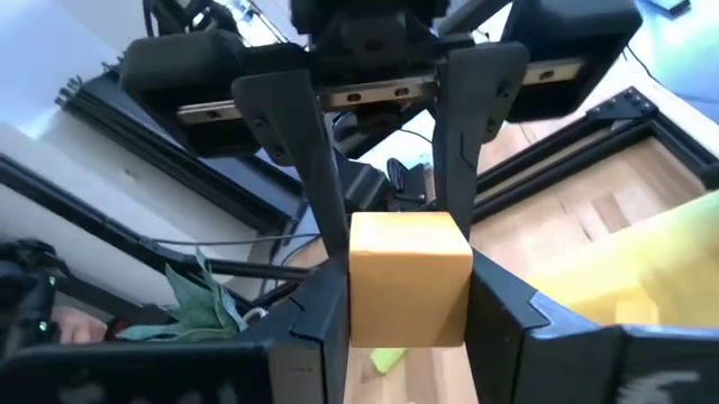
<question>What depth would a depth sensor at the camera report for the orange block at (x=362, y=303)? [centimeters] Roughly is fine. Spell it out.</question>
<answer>Nine centimetres</answer>
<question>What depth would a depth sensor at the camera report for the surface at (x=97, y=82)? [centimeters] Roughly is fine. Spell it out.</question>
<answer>Two hundred forty centimetres</answer>
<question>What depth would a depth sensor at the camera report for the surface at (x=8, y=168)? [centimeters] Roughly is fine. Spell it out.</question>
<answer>Fifty-one centimetres</answer>
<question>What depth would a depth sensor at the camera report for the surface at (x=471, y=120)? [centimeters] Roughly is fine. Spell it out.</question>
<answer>Fourteen centimetres</answer>
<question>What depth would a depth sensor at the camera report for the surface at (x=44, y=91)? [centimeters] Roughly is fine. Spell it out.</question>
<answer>Two hundred twenty-three centimetres</answer>
